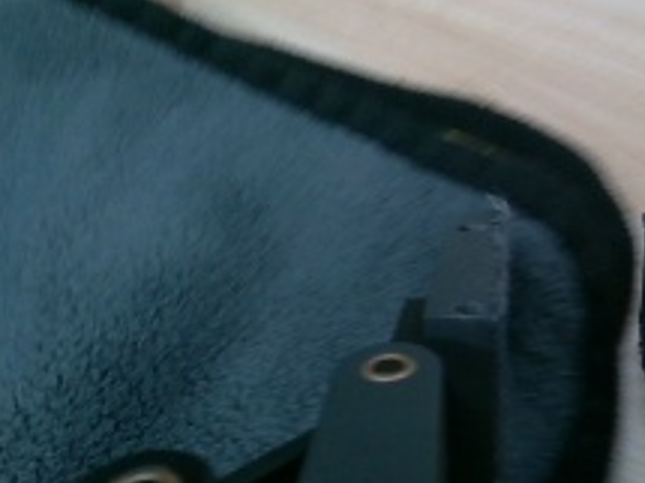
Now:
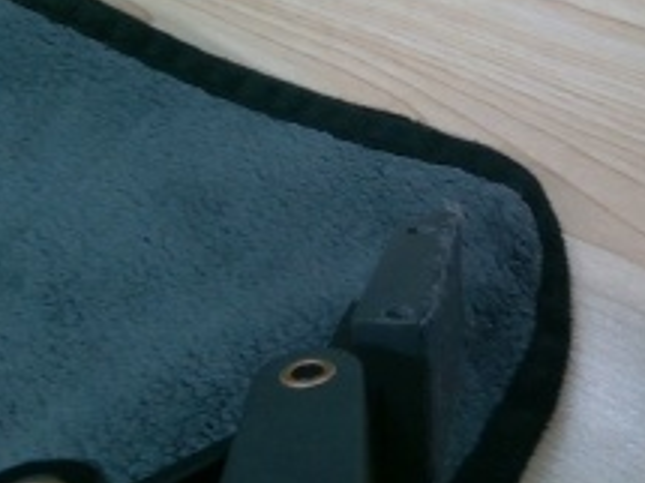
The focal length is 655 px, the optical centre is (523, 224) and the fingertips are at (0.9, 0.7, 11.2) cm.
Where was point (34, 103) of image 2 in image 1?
[61, 95]
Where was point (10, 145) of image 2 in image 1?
[38, 140]
